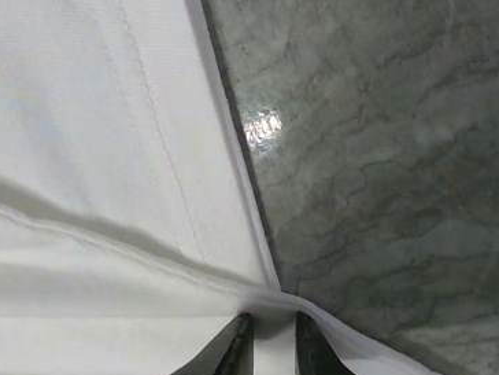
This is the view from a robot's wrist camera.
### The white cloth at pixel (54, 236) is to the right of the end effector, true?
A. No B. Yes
A.

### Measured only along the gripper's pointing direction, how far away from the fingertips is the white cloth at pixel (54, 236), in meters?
0.016 m

